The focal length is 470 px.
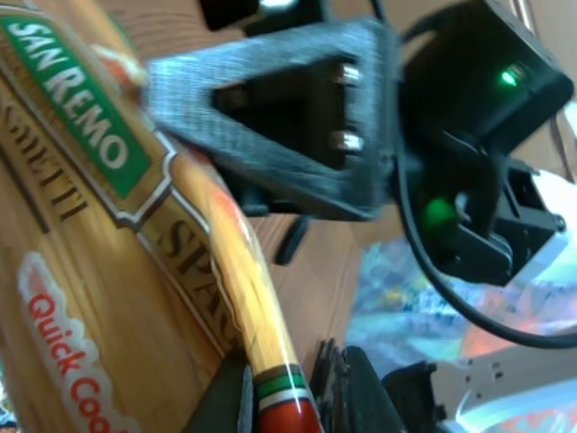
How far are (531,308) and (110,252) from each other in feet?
3.642

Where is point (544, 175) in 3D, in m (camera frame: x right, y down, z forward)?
(0.169, -0.027, 0.311)

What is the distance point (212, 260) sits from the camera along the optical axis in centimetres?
9.2

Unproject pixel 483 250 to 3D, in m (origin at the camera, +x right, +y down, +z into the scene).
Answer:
(0.108, 0.019, 0.264)

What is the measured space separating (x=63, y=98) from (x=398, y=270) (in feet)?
3.363

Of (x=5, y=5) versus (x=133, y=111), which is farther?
(x=5, y=5)

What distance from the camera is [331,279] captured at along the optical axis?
2.670 ft

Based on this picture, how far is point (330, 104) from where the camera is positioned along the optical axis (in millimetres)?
150

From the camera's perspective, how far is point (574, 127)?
2.872 feet

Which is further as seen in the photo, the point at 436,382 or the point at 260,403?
the point at 436,382

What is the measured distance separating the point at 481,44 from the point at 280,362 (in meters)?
0.193

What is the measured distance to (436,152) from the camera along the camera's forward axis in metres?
0.256

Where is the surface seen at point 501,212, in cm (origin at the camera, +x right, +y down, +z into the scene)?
(12.0, -0.2, 26.5)

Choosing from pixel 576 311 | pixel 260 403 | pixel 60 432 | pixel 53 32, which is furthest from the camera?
pixel 576 311

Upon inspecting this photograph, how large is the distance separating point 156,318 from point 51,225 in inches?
1.40

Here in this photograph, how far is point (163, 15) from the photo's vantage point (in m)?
0.563

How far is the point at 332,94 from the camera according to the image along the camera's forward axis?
0.486 feet

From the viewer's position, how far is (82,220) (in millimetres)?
106

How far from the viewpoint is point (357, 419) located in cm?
6.5

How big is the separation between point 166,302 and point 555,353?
434 millimetres

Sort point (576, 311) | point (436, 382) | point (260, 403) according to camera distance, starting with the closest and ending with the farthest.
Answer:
point (260, 403)
point (436, 382)
point (576, 311)

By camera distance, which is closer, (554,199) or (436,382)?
(554,199)

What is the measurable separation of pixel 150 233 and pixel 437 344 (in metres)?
1.128
